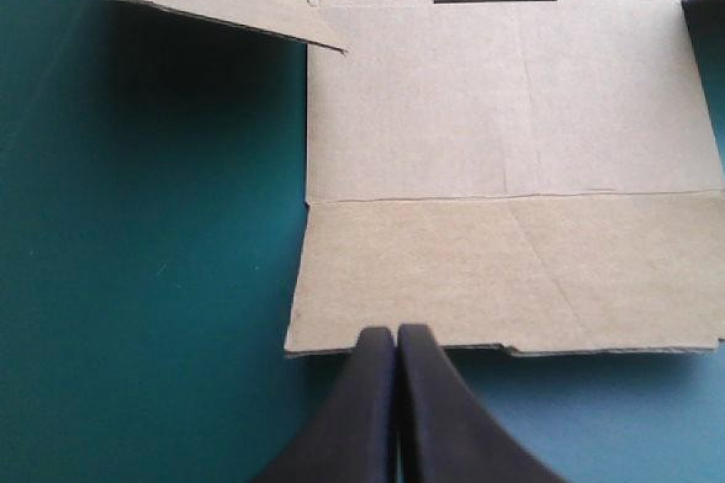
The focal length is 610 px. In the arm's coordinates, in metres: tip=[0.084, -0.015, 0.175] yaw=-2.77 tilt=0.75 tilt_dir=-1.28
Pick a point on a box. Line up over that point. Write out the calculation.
Box: pixel (518, 105)
Spot straight below the gripper: (378, 407)
Gap right in the picture: about 0.061 m
Gap up in the picture: about 0.117 m
Picture right, in the arm's axes = (cos(yaw), sin(yaw)) = (cos(-2.77), sin(-2.77)) = (-0.932, -0.363)
Picture up, in the arm's axes = (-sin(yaw), cos(yaw)) = (0.363, -0.932)
Move = gap right * picture right + gap up * picture up = 0.061 * (-0.932, -0.363) + 0.117 * (0.363, -0.932) = (-0.014, -0.131) m
New position = tip + move = (0.084, -0.015) + (-0.014, -0.131) = (0.070, -0.146) m
Length of the move = sqrt((-0.014)^2 + (-0.131)^2) = 0.132 m
Lined up before moving (within 0.02 m)? 0.132 >= 0.02, so no
